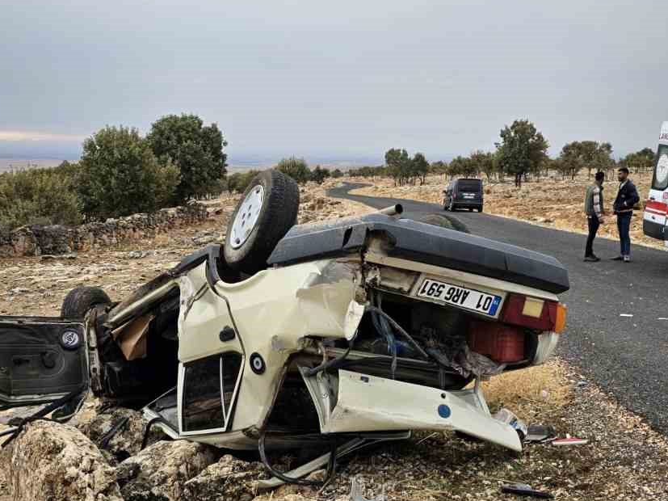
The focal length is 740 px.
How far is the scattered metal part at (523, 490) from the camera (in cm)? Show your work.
Endpoints: (501, 487), (552, 494)
Actual size: about 27.0 cm
Apparent size = sqrt((552 - 501)^2 + (494 - 487)^2) = 51 px
Depth = focal length * actual size / apparent size = 740 * 27.0 / 51 = 391.8 cm
